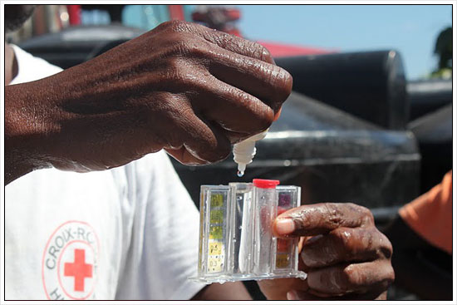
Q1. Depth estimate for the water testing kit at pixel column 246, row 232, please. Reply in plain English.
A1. Roughly 78.0 centimetres.

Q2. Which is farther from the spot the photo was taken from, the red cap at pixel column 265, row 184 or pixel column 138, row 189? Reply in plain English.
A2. Pixel column 138, row 189 lies farther out.

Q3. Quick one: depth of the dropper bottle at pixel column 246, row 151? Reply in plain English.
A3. Close to 73.8 centimetres.

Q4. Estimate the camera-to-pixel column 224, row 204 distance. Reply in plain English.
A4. I'd say 77.0 centimetres.

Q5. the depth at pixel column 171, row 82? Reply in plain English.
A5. About 65.5 centimetres from the camera.

